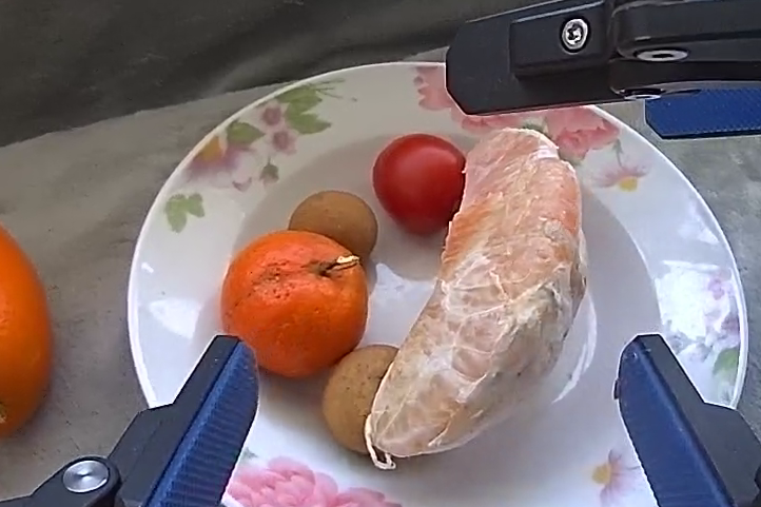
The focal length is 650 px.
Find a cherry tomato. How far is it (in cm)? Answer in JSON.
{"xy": [418, 172], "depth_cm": 20.6}
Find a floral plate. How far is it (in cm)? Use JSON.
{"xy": [547, 490], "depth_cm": 14.5}
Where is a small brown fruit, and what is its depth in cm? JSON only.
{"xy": [348, 395], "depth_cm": 15.3}
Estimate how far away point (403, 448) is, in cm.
13.5
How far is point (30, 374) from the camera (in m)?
0.14
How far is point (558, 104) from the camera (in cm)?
10.9
